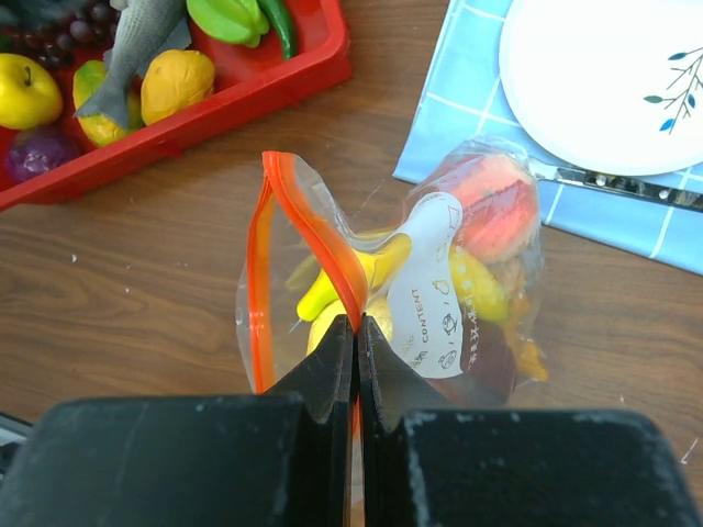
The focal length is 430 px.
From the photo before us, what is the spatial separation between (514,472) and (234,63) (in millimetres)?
494

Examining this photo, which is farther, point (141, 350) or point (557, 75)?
point (141, 350)

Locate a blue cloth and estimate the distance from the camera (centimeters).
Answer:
(461, 99), 38.2 centimeters

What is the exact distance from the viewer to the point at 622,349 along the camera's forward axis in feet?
1.156

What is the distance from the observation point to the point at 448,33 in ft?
1.262

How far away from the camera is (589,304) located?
359 millimetres

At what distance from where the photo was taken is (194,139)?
452mm

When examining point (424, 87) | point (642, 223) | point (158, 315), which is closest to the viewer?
point (642, 223)

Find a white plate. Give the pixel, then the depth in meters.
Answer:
(616, 78), 0.343 meters

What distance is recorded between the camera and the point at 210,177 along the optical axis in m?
0.462

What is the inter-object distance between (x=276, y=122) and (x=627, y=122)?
316 mm

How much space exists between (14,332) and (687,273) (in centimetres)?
73.6

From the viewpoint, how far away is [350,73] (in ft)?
1.327

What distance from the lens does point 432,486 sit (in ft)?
0.098

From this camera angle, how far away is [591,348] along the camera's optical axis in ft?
1.178

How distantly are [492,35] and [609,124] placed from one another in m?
0.126

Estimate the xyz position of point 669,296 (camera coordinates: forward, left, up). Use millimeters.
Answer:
(342, -248, -21)

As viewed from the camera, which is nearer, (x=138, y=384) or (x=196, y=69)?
(x=196, y=69)

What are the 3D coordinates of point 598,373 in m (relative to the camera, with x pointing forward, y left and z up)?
(0.358, -0.199, -0.087)
